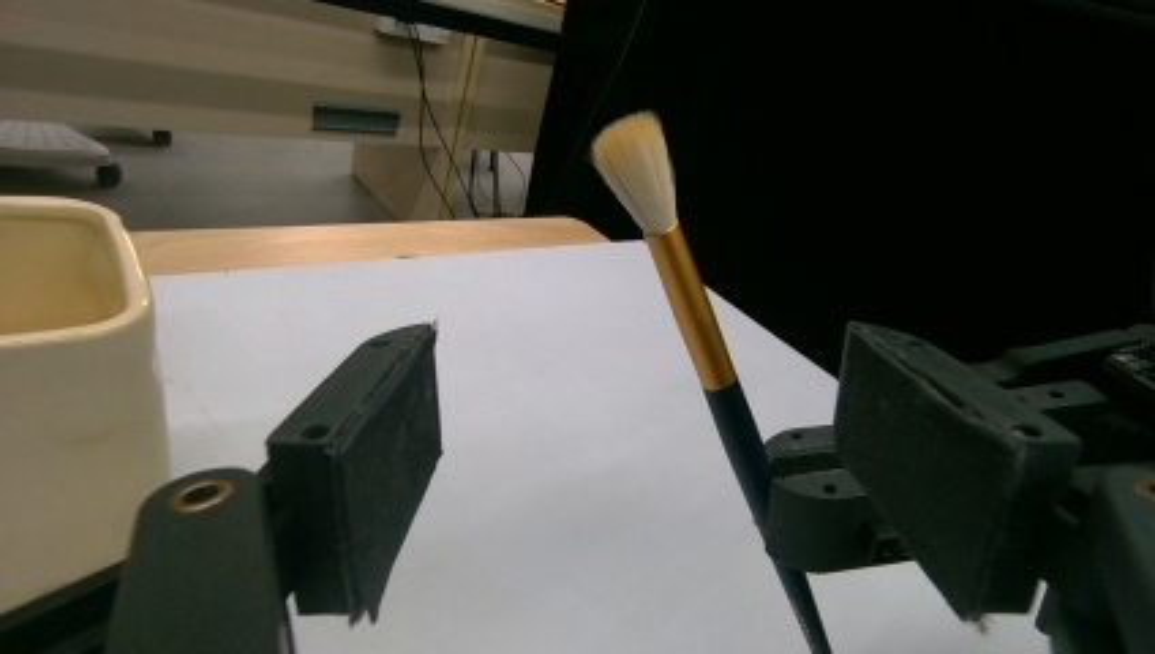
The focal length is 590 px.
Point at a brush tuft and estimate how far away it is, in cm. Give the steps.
Position in the image: (630, 156)
Opposite edges: (608, 183), (672, 167)
Size in pixels = sqrt((672 - 608)^2 + (183 - 167)^2) = 66 px
Real size: about 1.1 cm
Distance = focal length * real size / size in pixels = 590 * 1.1 / 66 = 9.8 cm
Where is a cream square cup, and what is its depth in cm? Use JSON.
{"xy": [83, 385], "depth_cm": 15.8}
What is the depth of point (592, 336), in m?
0.439
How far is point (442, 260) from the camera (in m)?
0.470
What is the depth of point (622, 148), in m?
0.093
